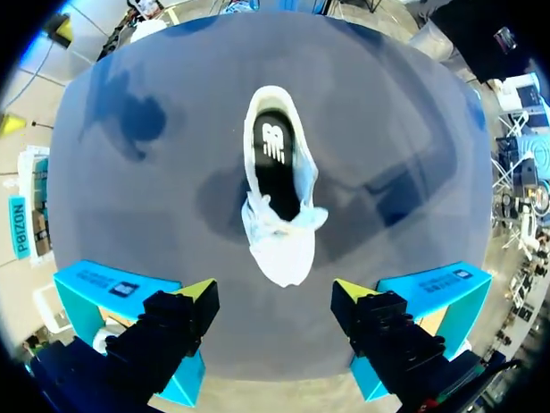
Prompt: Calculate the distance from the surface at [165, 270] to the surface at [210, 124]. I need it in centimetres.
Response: 29.4

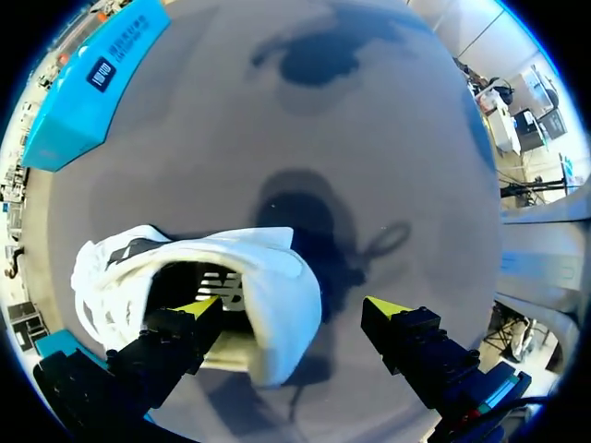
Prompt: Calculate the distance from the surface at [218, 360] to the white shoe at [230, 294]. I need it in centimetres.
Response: 5.3

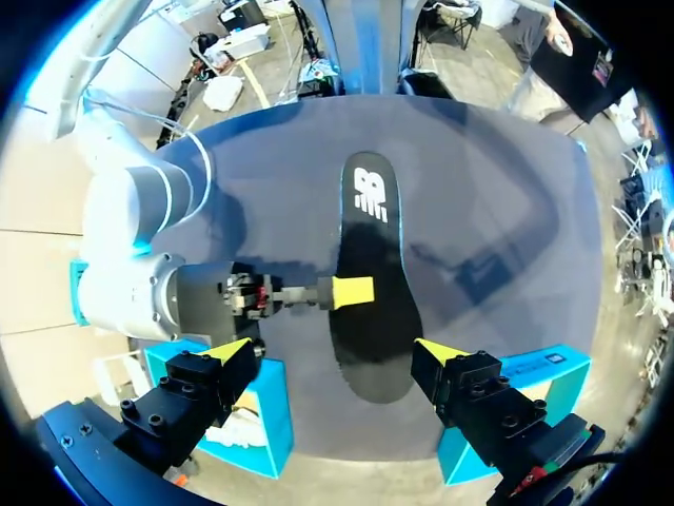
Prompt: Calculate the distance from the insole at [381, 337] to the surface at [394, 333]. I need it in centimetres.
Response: 1.2

